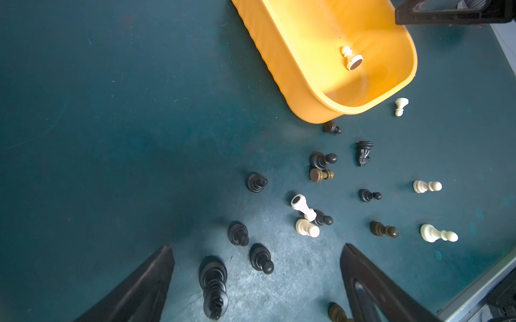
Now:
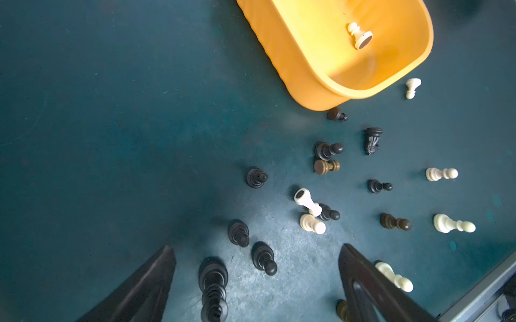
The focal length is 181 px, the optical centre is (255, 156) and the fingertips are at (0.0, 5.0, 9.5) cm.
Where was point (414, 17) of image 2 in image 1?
[401, 45]
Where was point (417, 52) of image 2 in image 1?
[403, 76]
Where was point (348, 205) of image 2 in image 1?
[340, 212]
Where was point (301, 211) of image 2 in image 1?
[297, 216]
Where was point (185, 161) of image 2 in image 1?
[190, 164]
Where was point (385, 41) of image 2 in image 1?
[375, 64]
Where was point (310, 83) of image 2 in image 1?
[307, 98]
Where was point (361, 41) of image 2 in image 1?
[352, 63]
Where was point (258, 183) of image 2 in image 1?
[258, 188]
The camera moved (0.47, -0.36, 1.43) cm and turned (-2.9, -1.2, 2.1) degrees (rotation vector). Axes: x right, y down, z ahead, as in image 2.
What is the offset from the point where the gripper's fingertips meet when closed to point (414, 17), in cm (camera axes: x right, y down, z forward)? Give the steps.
Match in image 1: (401, 45)
Lens distortion: small
Corrected for the turn = (401, 45) rotated by (2.9, 1.2, -2.1) degrees = (408, 24)
Parallax in y = 24 - 17 = 7 px, too small to triangulate
Depth: about 18.8 cm
Right of the camera: about 16.6 cm
Down from the camera: about -13.6 cm
From the fingertips = (right, down, depth) - fingertips = (16.6, -13.6, 18.8) - (0.0, 5.0, 9.5) = (16.6, -18.6, 9.3) cm
Would closing now pinch that exact spot? no
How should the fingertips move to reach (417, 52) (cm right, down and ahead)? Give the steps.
Match in image 1: (403, 76)
Lens distortion: small
Corrected for the turn = (403, 76) rotated by (2.9, 1.2, -2.1) degrees = (410, 57)
Parallax in x = 410 - 417 = -7 px, too small to triangulate
Depth: about 18.7 cm
Right of the camera: about 16.8 cm
Down from the camera: about -10.1 cm
From the fingertips = (right, down, depth) - fingertips = (16.8, -10.1, 18.7) - (0.0, 5.0, 9.5) = (16.8, -15.1, 9.2) cm
Would closing now pinch that exact spot? no
